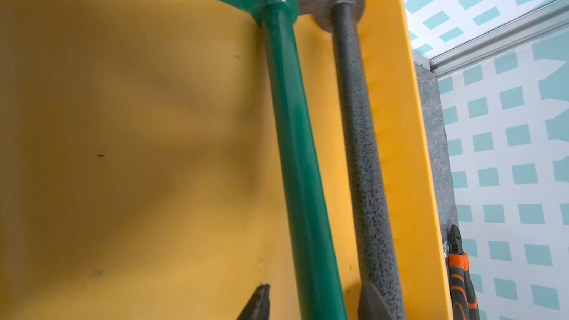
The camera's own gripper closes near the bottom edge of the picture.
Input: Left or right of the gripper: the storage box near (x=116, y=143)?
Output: left
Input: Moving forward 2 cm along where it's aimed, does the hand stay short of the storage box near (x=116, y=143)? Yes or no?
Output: yes
